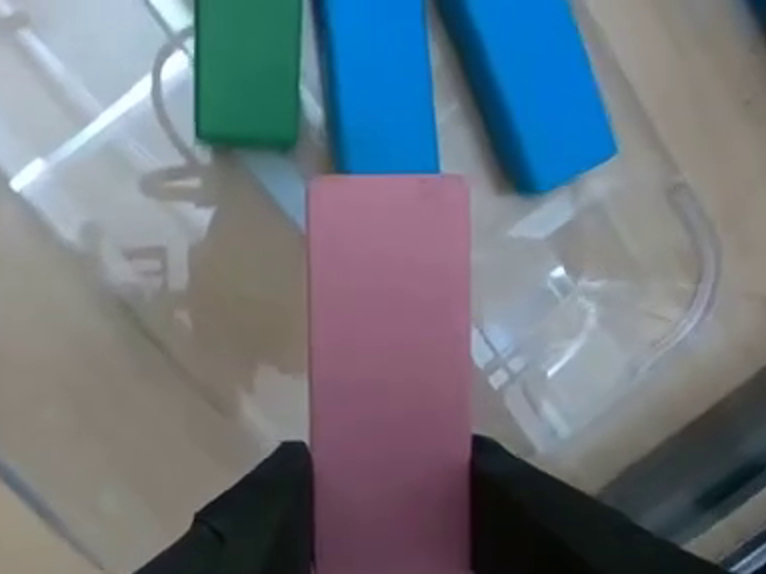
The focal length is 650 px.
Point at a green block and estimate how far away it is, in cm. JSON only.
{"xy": [249, 67], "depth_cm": 14.8}
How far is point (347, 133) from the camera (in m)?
0.154
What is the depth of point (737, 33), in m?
0.177
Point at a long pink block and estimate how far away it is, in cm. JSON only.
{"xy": [389, 413], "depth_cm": 9.4}
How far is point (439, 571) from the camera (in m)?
0.096
